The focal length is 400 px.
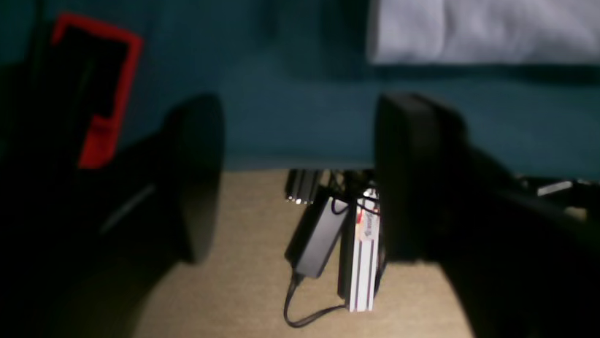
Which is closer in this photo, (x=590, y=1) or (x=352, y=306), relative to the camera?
(x=590, y=1)

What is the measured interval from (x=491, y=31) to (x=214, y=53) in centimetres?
11.6

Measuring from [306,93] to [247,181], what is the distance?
796mm

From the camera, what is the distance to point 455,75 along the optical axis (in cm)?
18.2

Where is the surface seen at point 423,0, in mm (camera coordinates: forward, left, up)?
(151, -48, 66)

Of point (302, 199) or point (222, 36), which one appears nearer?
point (222, 36)

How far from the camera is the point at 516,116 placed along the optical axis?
19.1cm

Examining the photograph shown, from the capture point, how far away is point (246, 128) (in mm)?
174

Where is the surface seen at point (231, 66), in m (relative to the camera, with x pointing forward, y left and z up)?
(0.168, 0.029, 0.043)

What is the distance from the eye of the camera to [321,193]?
3.126 feet

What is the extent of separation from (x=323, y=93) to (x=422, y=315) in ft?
3.552

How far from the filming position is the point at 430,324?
1.118 meters

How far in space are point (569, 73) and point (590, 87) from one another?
0.015m

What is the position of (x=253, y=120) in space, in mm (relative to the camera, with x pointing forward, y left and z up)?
(174, 20, 21)

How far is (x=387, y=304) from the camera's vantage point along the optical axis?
1.084 m

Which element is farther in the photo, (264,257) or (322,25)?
(264,257)

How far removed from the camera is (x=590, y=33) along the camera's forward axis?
0.165m

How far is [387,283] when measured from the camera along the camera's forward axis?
1.071 m

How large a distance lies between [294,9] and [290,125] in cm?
4.9

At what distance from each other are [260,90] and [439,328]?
3.755 feet

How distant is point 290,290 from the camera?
1023 millimetres
